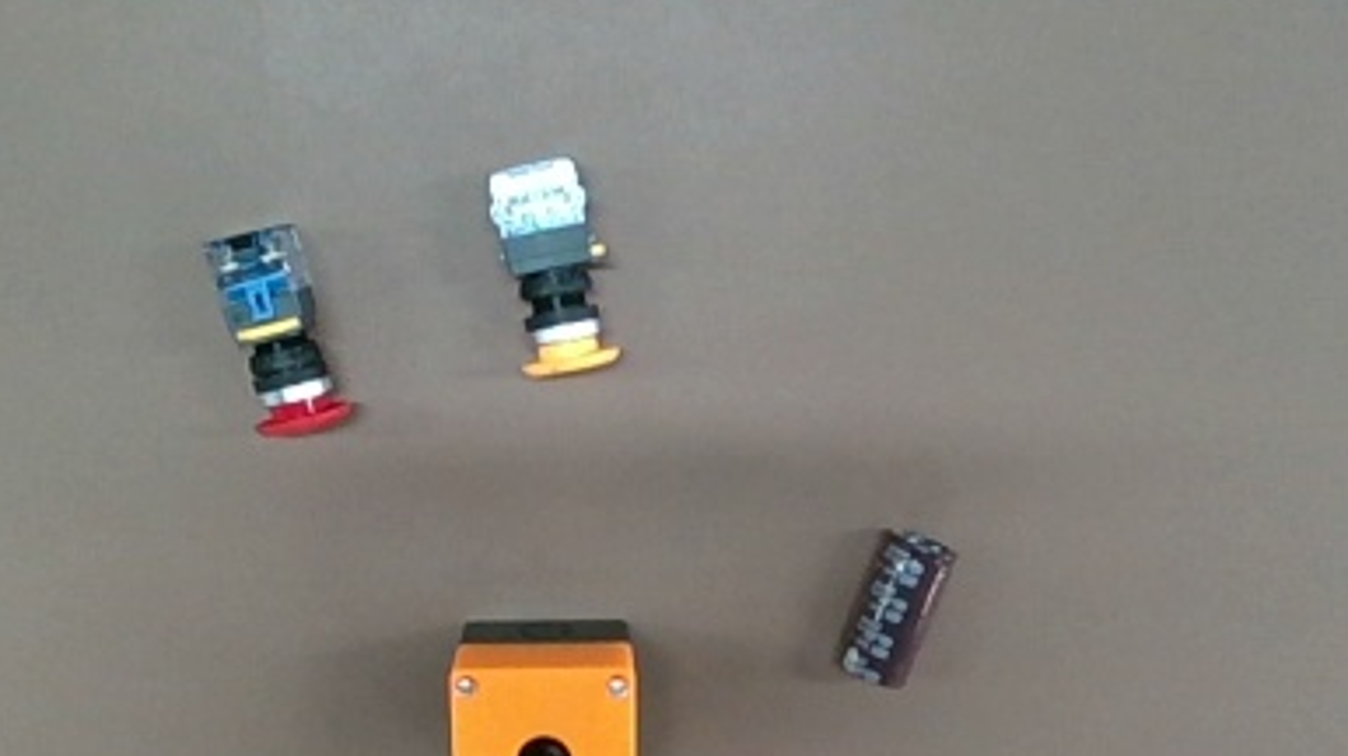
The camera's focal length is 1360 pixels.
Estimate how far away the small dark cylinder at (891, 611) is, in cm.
57.4
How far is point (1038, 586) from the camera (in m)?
0.59
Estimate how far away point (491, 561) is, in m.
0.58
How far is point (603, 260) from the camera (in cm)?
54.4
